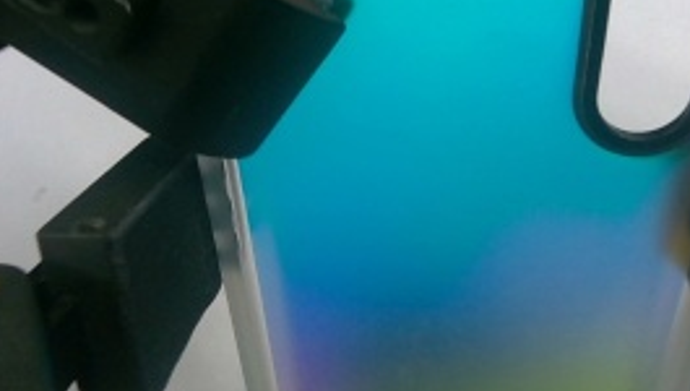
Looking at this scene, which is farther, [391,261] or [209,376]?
[209,376]

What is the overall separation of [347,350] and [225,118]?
0.160ft

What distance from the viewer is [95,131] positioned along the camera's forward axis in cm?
33.0

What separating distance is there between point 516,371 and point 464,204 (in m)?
0.034

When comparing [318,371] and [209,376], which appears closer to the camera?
[318,371]

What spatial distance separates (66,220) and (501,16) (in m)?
0.058

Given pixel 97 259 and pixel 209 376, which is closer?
pixel 97 259

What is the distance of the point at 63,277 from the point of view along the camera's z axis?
0.233 ft

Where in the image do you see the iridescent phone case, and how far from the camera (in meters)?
(469, 188), 0.079 meters

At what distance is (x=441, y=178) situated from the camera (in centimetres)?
7.9

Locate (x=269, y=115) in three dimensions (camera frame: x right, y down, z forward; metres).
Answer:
(-0.009, -0.010, 0.068)

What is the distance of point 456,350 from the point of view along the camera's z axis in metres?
0.094

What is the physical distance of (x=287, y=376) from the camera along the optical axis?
0.101m

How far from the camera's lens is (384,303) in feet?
0.298

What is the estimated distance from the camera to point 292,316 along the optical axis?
0.094 metres

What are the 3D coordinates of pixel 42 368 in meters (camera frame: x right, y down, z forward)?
(-0.029, 0.017, 0.059)

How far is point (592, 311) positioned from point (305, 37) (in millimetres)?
61

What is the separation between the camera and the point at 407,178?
0.079m
